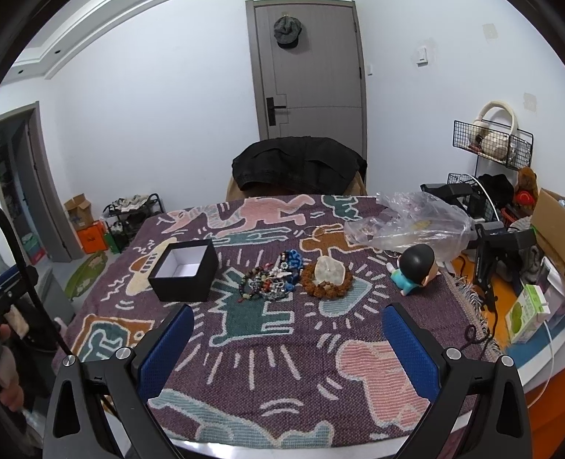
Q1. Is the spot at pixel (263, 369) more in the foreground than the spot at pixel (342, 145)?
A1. yes

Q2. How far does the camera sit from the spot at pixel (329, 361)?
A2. 253 mm

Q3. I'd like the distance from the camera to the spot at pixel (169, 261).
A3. 435 mm

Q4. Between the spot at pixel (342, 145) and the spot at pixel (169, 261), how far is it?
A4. 716 mm

